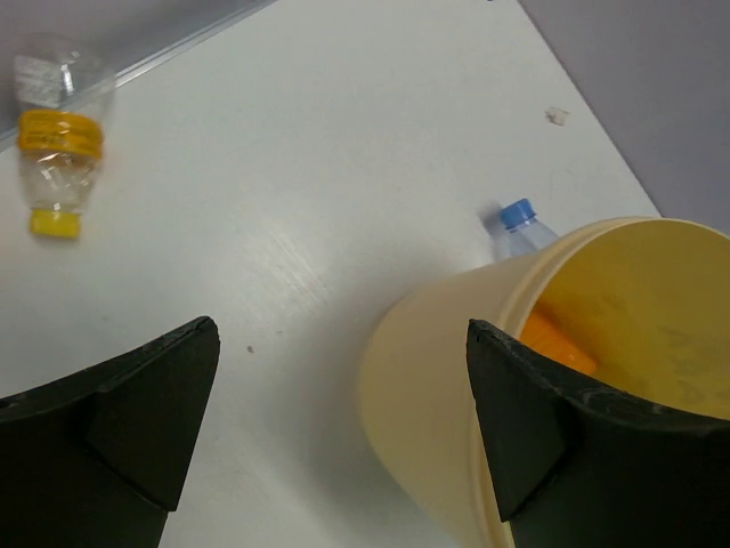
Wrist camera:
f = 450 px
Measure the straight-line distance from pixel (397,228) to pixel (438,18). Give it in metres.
0.246
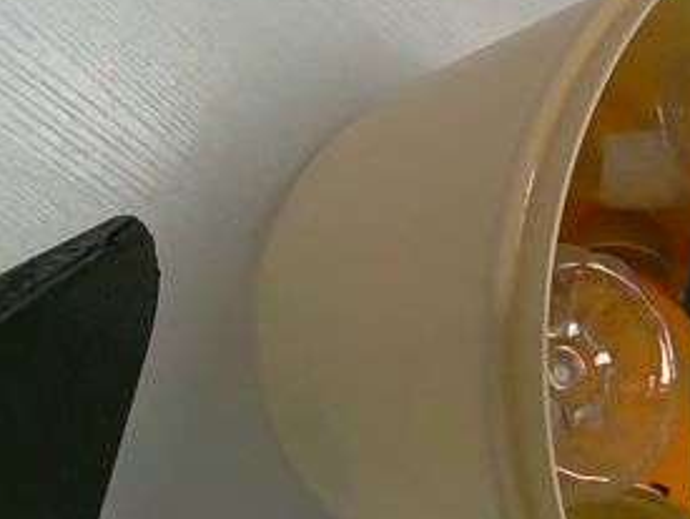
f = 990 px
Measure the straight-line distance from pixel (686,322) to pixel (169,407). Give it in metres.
0.201
